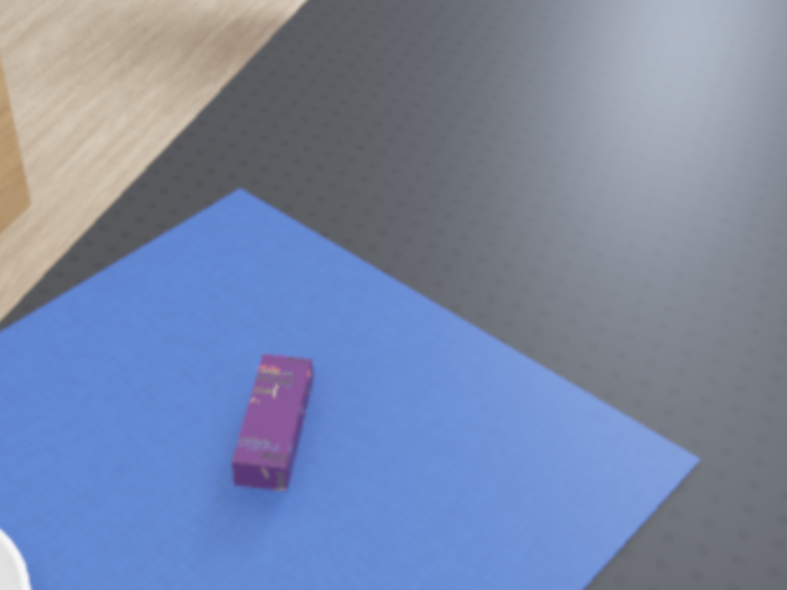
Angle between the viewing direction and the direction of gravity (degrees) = 48
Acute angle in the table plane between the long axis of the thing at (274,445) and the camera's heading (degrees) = 5
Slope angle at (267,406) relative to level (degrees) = 0
